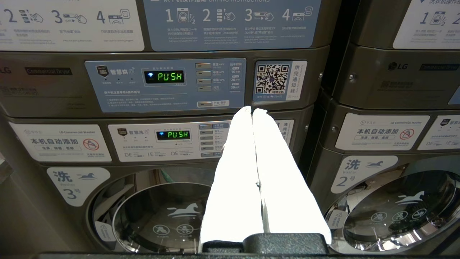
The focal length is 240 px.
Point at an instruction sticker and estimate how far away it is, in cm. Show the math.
Position in the image: (371, 132)
Opposite edges: (340, 131), (419, 133)
Apparent size = √((419 - 340)² + (133 - 131)²) = 79 px
True size ≈ 19.4 cm
Distance = focal length × true size / apparent size = 240 × 19.4 / 79 = 58.9 cm
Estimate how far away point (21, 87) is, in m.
0.44
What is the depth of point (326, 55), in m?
0.46
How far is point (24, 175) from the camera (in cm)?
63.4
